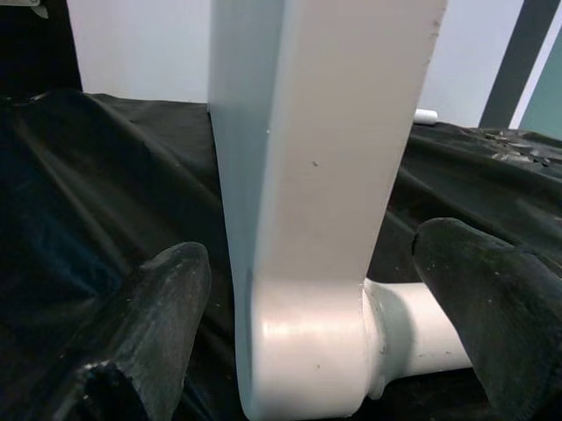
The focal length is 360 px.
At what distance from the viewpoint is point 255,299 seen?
4.26 inches

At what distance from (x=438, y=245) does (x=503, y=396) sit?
3.6cm

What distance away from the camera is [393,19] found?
0.252ft

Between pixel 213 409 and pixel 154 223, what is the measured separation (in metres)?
0.141

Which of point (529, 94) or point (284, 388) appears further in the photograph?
point (529, 94)

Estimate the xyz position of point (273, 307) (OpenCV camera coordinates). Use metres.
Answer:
(-0.003, 0.029, 0.108)

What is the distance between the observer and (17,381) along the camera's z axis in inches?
5.27

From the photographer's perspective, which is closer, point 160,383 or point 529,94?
point 160,383

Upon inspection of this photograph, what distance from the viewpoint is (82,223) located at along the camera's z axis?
22.8 cm

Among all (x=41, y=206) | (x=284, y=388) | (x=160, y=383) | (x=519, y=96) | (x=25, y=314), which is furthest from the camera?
(x=519, y=96)

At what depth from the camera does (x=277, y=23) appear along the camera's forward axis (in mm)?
80

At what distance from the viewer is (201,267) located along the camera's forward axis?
95mm

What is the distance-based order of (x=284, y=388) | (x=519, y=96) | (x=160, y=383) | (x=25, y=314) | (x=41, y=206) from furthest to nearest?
(x=519, y=96), (x=41, y=206), (x=25, y=314), (x=284, y=388), (x=160, y=383)

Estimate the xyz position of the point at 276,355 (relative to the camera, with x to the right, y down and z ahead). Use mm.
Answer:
(-3, 42, 104)

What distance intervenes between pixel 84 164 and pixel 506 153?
19.80 inches

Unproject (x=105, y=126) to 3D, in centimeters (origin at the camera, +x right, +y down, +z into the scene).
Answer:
(-20.3, -9.6, 40.2)

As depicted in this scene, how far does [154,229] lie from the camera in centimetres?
23.4

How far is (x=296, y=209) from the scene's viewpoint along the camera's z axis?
9.5 cm

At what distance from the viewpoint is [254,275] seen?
0.106 meters

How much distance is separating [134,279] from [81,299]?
0.402ft

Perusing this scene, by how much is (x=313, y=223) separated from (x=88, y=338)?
0.059 m

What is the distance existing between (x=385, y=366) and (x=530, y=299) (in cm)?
7.4

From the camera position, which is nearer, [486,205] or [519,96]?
[486,205]
